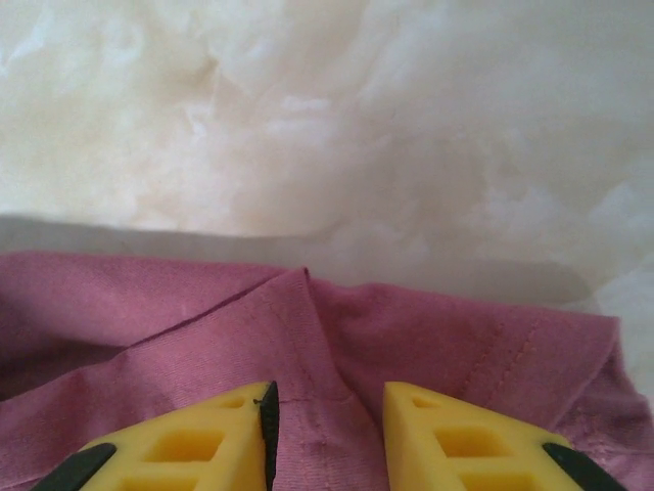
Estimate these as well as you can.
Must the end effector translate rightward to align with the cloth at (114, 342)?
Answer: no
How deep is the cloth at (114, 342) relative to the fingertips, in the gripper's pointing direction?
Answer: 2.5 centimetres
